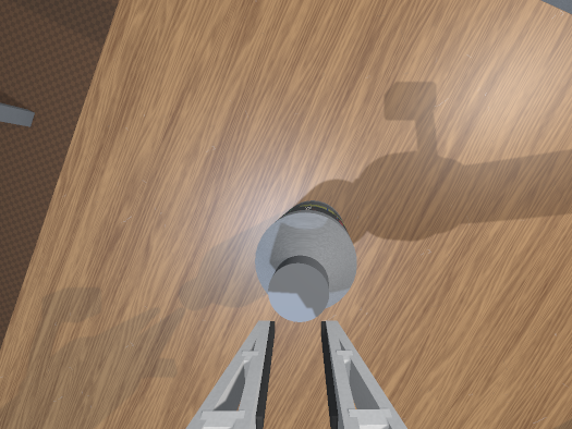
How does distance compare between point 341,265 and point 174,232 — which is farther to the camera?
point 174,232

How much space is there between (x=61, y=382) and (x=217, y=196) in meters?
0.306

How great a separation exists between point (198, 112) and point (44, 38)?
140.9 cm

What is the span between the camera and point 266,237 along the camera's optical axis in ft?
0.555

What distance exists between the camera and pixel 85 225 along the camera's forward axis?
0.313 metres

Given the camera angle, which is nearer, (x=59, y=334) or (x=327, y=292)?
(x=327, y=292)

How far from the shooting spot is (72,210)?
31.3cm

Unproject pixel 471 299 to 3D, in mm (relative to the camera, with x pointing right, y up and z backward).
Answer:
(194, -89, -259)

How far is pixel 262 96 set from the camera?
264 mm

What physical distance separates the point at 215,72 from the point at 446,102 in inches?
9.16

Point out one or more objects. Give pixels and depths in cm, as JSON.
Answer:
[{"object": "bottle", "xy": [304, 274], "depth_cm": 12.6}]

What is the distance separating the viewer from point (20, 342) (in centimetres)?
34.6

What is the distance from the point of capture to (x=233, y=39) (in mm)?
261

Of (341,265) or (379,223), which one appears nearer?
(341,265)

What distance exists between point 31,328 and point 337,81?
455 millimetres

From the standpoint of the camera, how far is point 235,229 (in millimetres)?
287

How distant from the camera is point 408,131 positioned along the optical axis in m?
0.247

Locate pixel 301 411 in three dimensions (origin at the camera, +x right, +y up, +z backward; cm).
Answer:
(1.9, -22.6, -30.4)
